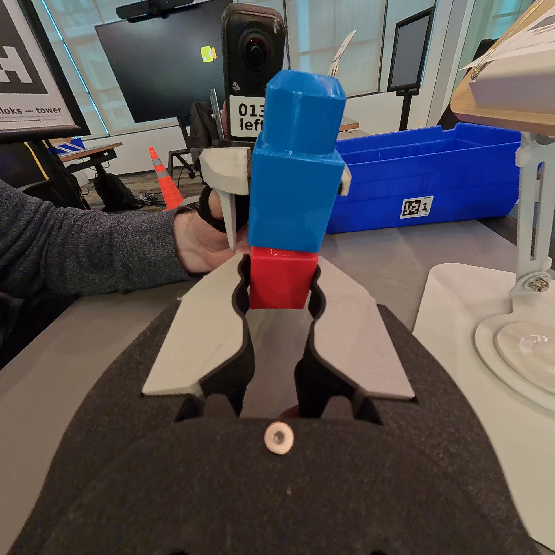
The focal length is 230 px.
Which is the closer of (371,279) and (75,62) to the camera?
(371,279)

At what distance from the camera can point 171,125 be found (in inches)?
167.75

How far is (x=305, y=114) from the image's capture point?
0.07 m

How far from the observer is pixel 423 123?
430.3cm

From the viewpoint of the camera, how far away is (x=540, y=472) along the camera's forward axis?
12.5 cm

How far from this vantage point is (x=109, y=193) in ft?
9.80

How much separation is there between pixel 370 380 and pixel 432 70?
18.620 feet

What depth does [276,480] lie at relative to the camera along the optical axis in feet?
0.14

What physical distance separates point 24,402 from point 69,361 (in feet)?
0.14

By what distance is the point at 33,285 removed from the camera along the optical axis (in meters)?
0.30

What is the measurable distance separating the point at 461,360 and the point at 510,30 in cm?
25.4

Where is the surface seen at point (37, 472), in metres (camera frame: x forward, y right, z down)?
(0.159, -0.164, 0.133)

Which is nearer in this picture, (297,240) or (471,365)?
(297,240)

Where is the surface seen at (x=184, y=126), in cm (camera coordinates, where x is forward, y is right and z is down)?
(335.4, -134.3, -217.1)

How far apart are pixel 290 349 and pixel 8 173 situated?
1.92 metres

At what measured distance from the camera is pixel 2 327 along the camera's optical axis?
0.961 ft

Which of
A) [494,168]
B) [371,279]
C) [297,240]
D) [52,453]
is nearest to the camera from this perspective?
[297,240]
